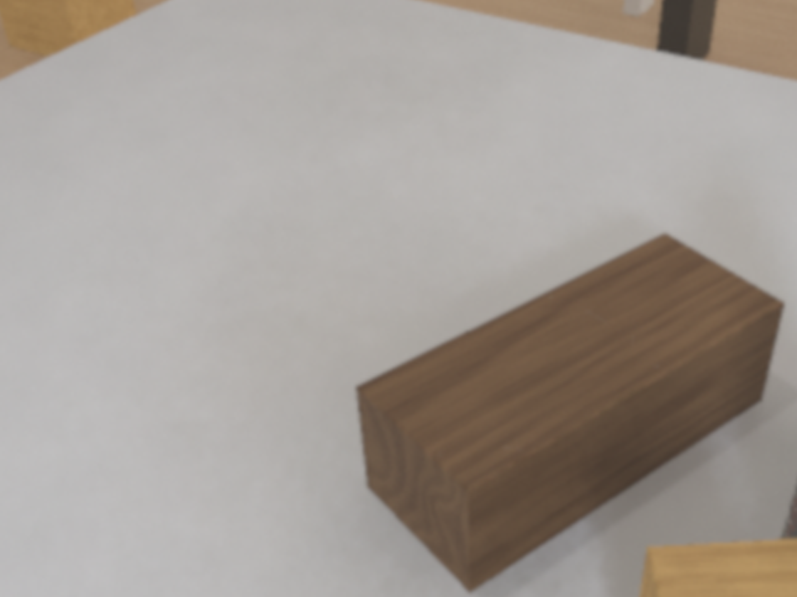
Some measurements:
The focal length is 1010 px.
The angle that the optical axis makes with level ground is 37°.
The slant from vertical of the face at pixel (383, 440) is 0°.
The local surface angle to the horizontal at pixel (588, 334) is 0°.
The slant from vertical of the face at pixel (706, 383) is 0°.
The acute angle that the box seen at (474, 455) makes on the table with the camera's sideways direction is 35°.
